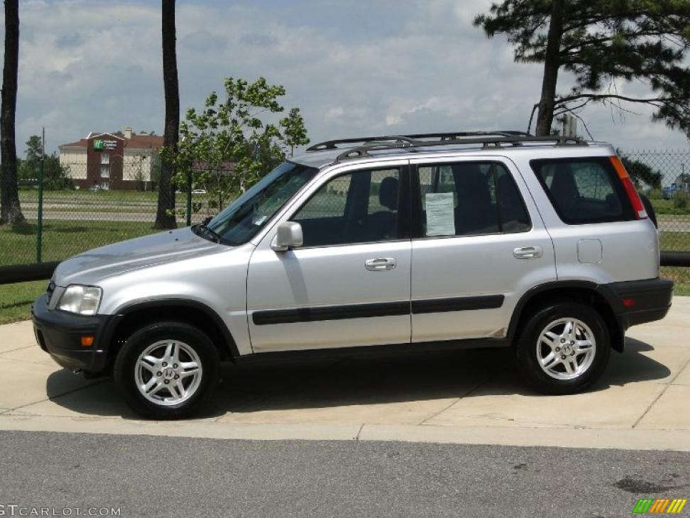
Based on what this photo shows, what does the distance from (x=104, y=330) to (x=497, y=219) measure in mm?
2840

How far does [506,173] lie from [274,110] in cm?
700

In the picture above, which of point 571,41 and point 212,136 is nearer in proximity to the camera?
point 212,136

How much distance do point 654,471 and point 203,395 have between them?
9.78 ft

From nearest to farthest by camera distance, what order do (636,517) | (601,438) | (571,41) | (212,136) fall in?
(636,517) < (601,438) < (212,136) < (571,41)

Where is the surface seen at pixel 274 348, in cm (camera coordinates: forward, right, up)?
(707, -49, -62)

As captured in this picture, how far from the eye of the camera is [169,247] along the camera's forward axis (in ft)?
24.3

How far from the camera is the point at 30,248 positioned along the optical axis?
1731 cm

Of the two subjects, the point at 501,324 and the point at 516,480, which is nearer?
the point at 516,480

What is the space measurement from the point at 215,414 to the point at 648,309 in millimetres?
3229

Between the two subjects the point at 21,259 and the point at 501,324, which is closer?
the point at 501,324

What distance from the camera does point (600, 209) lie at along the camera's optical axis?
748 cm

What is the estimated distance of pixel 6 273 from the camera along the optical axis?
11.6 m

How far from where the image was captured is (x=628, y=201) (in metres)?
7.46

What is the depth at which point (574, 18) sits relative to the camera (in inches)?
678

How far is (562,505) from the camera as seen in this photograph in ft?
16.9

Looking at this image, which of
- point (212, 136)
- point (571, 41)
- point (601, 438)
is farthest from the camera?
point (571, 41)

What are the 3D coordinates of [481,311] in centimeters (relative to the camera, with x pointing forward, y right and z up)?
(723, 96, -37)

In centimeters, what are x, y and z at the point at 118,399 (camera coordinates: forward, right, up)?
(761, -169, -104)

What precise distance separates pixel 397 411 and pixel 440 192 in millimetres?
1583

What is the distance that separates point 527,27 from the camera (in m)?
18.0

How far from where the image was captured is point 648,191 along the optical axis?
1405cm

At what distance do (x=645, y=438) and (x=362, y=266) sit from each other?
215 centimetres
